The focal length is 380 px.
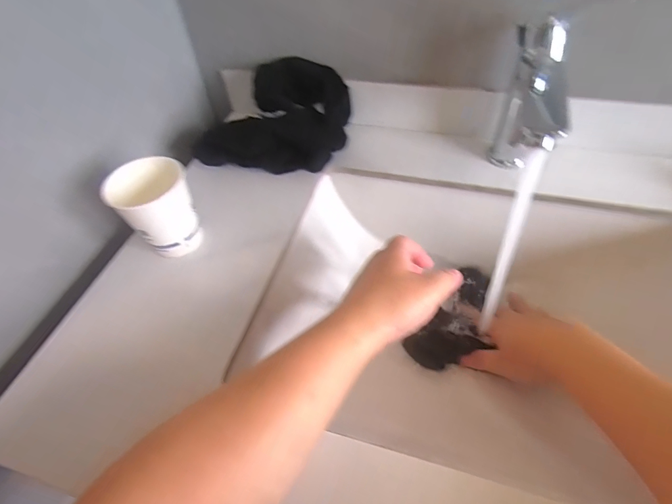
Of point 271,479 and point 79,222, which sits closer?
point 271,479

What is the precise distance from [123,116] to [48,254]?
0.615 ft

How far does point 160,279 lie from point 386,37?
22.61 inches

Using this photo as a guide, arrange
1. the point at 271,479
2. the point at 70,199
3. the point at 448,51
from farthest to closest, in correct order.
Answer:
1. the point at 448,51
2. the point at 70,199
3. the point at 271,479

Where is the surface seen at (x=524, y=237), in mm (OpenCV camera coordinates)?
(267, -21, 533)

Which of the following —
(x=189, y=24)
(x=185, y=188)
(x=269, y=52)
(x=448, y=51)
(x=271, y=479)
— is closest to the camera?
(x=271, y=479)

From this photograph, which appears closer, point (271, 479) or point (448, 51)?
point (271, 479)

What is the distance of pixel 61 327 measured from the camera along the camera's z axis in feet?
1.17

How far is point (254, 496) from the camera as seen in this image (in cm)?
22.9

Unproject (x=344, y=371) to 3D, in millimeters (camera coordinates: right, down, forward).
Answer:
(6, 87, 274)

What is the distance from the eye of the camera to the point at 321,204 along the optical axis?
1.575 ft

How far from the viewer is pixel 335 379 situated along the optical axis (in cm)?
27.0

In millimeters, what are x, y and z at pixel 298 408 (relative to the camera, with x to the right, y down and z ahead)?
(-25, 105, 253)

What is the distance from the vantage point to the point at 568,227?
0.50 meters

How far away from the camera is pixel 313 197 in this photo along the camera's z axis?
18.18 inches

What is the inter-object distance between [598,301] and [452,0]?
22.54 inches

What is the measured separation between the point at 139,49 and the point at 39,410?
39.8 centimetres

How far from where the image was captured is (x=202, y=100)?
21.88 inches

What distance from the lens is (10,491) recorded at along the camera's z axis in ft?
1.24

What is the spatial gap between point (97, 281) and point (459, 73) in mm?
720

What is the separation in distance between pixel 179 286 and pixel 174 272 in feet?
0.05

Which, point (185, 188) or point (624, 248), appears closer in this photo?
point (185, 188)

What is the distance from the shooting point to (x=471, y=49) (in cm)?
73.3
